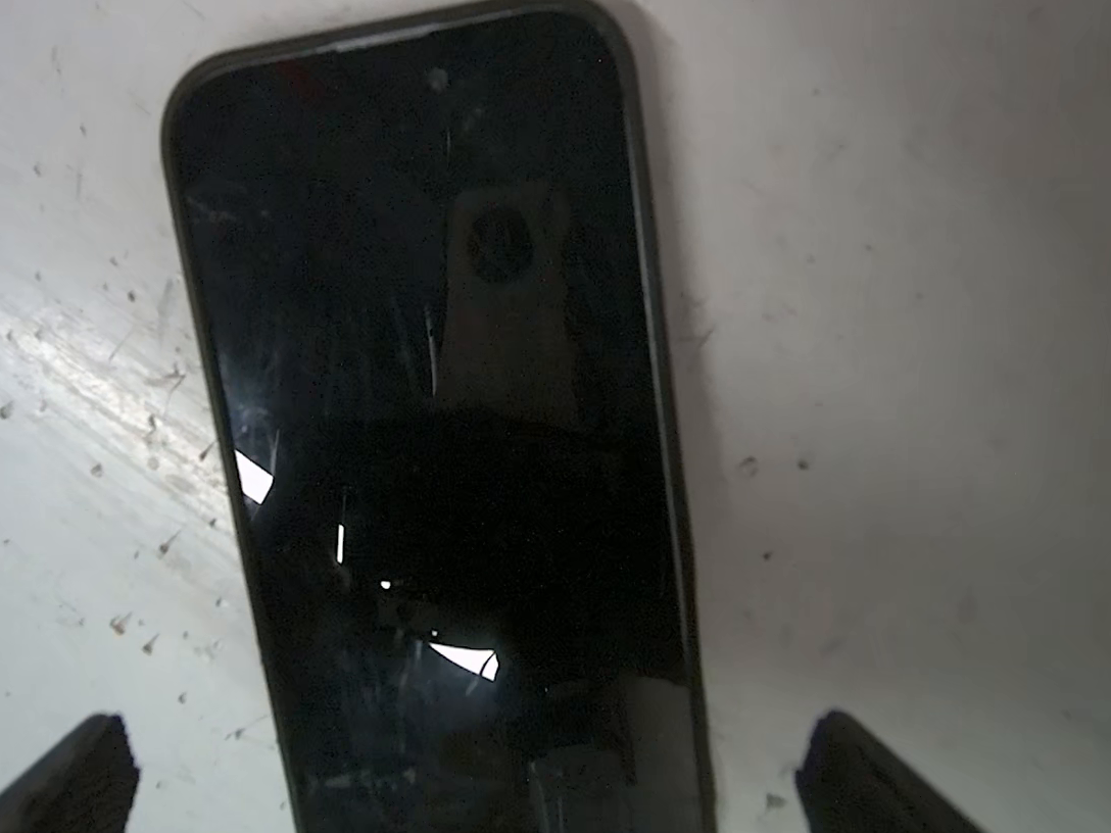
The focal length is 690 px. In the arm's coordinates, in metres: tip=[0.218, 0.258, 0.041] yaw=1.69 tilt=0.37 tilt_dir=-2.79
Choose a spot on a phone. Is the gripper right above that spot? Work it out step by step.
Phone: pixel (435, 476)
Where the gripper would land: (474, 648)
Gap right in the image ≈ -0.006 m
Gap up in the image ≈ 0.029 m
Image right, in the arm's axes = (cos(yaw), sin(yaw)) = (cos(1.69), sin(1.69)) = (-0.119, 0.993)
Image up, in the arm's axes = (-sin(yaw), cos(yaw)) = (-0.993, -0.119)
Move = gap right × image right + gap up × image up = -0.006 × (-0.119, 0.993) + 0.029 × (-0.993, -0.119) = (-0.028, -0.009) m
Target = tip + move = (0.218, 0.258) + (-0.028, -0.009) = (0.190, 0.249) m
Distance to move = √((-0.028)² + (-0.009)²) = 0.029 m
Lined up (within 0.02 m)? 0.029 ≥ 0.02, so no
